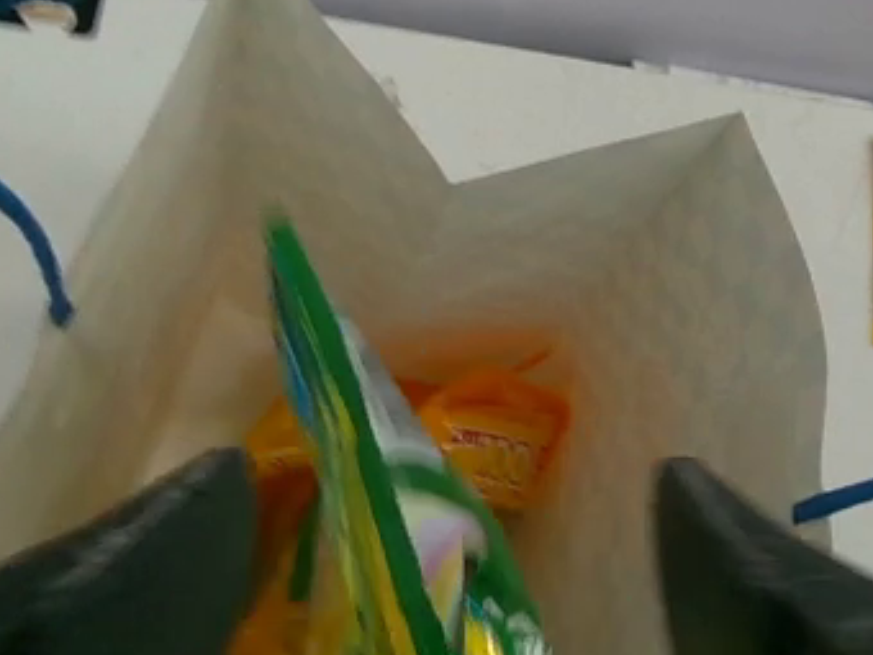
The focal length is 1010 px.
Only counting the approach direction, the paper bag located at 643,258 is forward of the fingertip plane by 0.13 m.
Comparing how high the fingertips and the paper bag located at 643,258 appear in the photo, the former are lower.
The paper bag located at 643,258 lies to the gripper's right.
